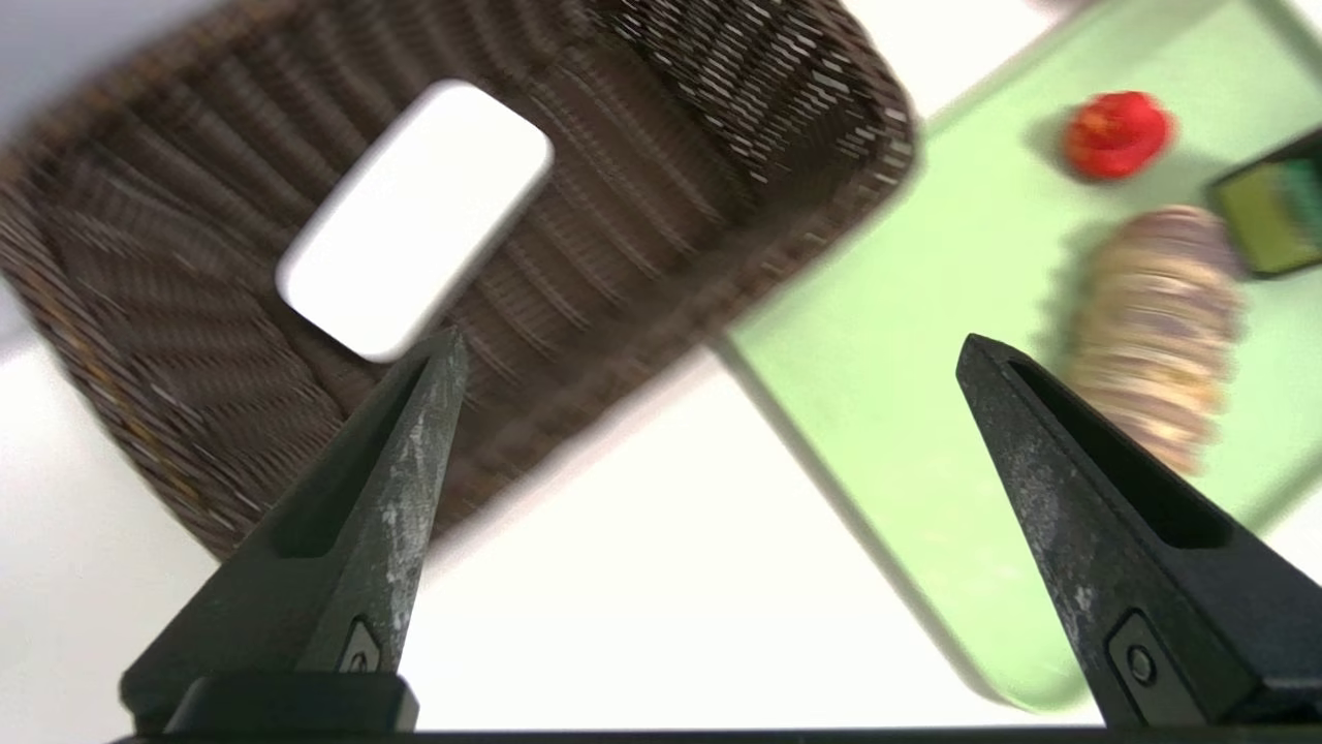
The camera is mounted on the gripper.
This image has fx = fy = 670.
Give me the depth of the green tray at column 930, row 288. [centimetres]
Somewhere near 35 centimetres.

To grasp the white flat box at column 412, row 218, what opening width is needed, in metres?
About 0.07 metres.

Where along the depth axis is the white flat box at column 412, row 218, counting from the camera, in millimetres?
It's 298 millimetres away.

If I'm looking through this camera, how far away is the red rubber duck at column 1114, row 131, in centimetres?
Maybe 33 centimetres.

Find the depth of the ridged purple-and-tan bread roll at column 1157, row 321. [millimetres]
It's 310 millimetres away.

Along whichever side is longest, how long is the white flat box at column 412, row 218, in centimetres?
Looks like 13 centimetres.

